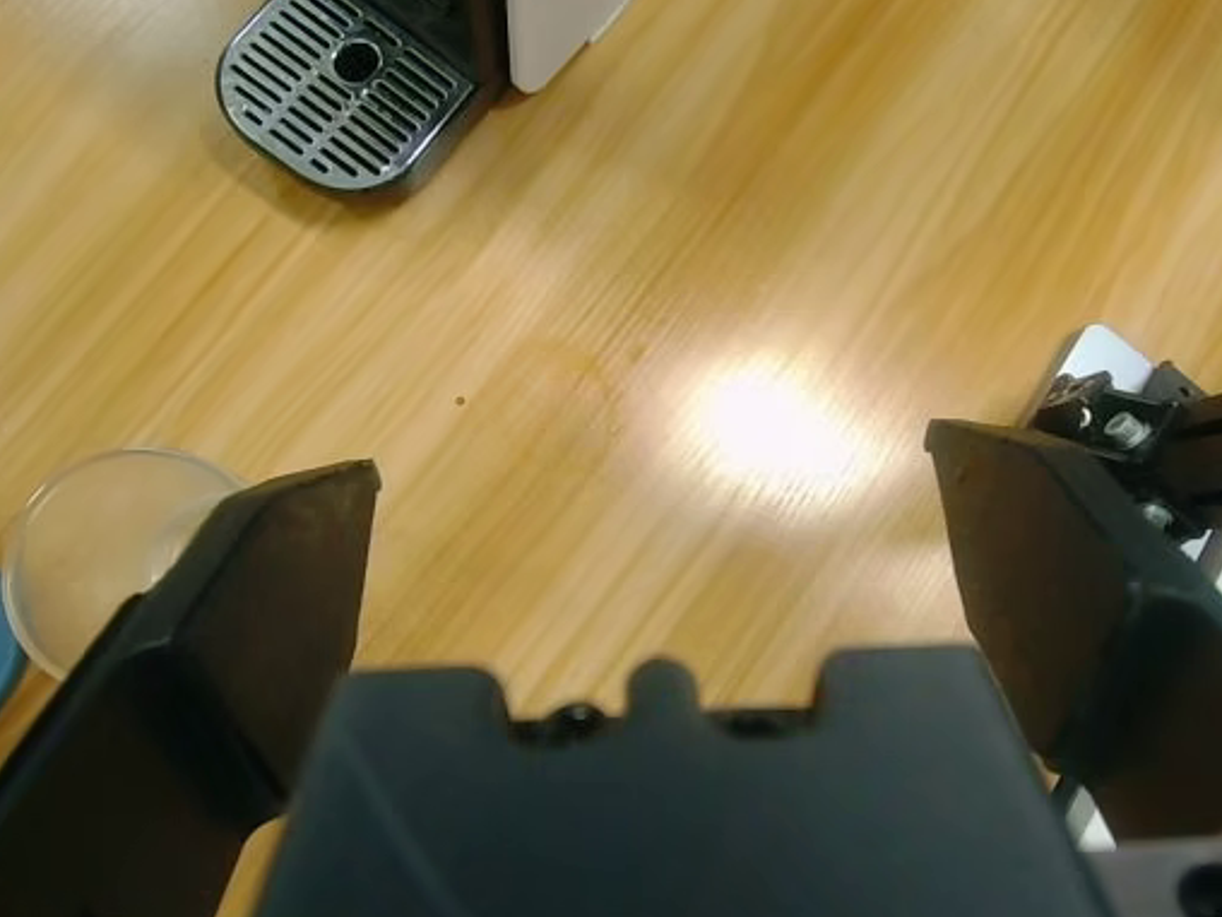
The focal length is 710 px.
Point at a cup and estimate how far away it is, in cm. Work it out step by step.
Location: (109, 549)
Endpoints: (9, 625), (179, 451)
Span in pixels = √((179 − 9)² + (625 − 451)²) = 243 px
Physical span ≈ 6.7 cm
Distance = focal length × physical span ÷ span in pixels = 710 × 6.7 ÷ 243 = 19.6 cm
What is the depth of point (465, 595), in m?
0.299
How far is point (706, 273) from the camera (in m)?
0.326
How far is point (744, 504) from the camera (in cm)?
32.1
